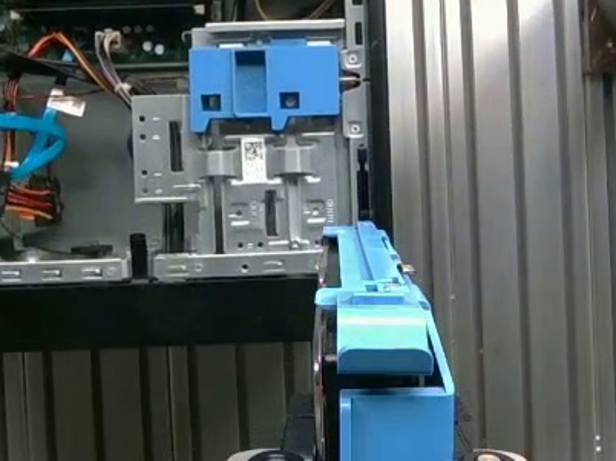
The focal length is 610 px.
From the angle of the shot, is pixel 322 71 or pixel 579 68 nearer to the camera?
pixel 322 71

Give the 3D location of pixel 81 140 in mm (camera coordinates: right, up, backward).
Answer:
(-185, 75, -502)

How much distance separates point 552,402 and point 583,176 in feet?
0.631

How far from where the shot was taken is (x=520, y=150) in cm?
50.2

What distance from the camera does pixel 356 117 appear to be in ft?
1.087

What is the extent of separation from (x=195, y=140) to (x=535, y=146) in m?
0.301

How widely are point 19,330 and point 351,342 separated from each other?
0.280 m

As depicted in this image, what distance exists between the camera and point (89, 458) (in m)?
0.522

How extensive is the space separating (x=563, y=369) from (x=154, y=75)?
0.418m

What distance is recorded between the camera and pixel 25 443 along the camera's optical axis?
0.521 metres

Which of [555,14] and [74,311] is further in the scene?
[555,14]

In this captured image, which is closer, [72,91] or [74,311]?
[74,311]

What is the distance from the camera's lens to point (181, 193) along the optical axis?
0.341m

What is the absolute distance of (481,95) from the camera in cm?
49.7

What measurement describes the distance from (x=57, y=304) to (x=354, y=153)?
0.590 ft

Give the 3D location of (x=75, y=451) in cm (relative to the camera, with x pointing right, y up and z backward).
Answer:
(-19.2, -18.2, -52.2)

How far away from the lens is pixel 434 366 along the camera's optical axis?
0.115m

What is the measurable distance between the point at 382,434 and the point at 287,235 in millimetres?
236

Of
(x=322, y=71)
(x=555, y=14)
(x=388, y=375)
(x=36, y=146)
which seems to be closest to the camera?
(x=388, y=375)

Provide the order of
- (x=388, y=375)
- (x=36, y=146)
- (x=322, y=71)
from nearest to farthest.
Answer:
(x=388, y=375), (x=322, y=71), (x=36, y=146)

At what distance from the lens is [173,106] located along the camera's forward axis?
337 mm

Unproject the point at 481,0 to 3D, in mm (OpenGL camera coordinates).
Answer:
(146, 193, -491)

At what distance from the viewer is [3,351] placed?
1.105ft
